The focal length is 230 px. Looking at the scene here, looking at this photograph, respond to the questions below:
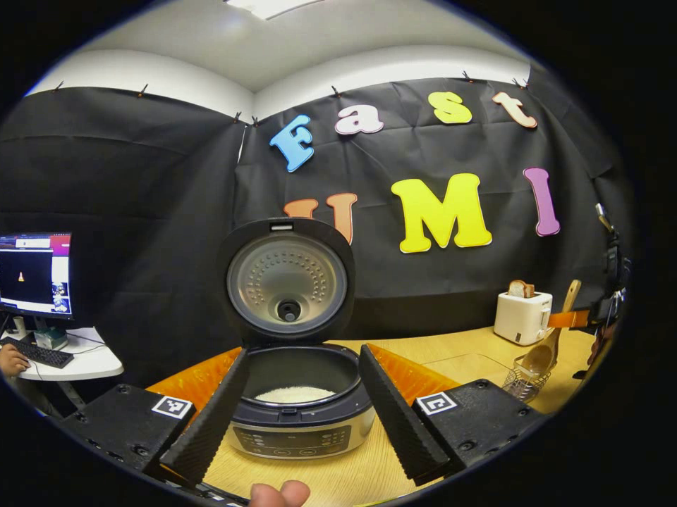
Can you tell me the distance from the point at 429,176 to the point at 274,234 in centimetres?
65.1

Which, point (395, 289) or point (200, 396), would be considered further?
point (395, 289)

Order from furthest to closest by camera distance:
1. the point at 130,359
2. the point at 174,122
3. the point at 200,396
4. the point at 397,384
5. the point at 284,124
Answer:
the point at 284,124, the point at 174,122, the point at 130,359, the point at 397,384, the point at 200,396

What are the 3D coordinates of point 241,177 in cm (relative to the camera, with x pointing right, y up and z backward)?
(-46.4, 42.8, -96.9)

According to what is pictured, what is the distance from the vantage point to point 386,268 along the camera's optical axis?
0.77 metres

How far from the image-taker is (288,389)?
13.46 inches

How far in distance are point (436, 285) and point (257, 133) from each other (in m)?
1.21

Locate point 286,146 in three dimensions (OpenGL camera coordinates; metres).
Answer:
(-0.232, 0.587, -0.947)

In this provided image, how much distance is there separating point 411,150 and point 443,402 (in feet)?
2.90

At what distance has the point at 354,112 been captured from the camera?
836 millimetres

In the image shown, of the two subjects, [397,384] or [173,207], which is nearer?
[397,384]

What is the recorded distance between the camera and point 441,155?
69.8 cm

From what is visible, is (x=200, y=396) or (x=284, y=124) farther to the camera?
(x=284, y=124)

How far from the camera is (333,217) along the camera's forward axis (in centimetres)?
85.6

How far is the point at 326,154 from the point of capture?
0.88 meters

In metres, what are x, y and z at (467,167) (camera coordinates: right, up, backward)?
(0.479, 0.348, -0.662)

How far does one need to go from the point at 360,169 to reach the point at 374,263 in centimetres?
41.9

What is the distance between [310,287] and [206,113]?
115.9cm

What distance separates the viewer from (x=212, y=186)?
86.8 centimetres

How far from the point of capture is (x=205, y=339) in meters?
0.79

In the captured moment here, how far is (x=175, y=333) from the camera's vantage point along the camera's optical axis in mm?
677

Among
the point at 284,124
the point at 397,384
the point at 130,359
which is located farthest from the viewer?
the point at 284,124

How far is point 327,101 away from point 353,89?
0.508 ft
